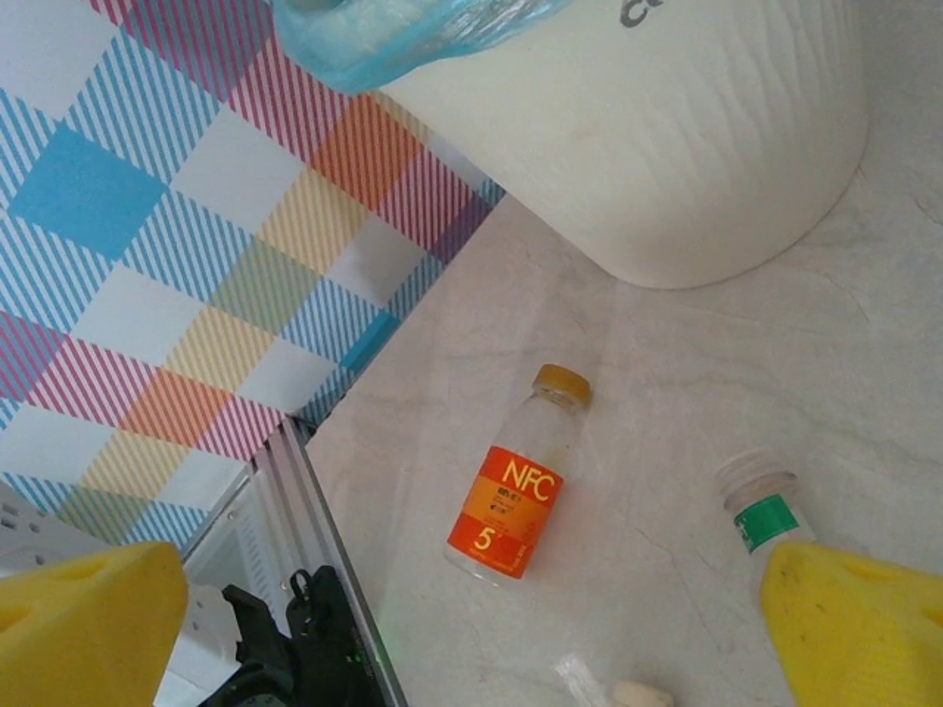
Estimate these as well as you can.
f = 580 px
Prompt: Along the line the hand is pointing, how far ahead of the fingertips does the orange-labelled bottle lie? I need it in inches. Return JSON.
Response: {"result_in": 9.2}

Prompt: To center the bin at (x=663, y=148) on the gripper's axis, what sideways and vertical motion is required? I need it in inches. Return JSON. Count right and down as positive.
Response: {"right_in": 3.8, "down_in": -1.5}

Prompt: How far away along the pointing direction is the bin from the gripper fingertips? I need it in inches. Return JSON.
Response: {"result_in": 9.3}

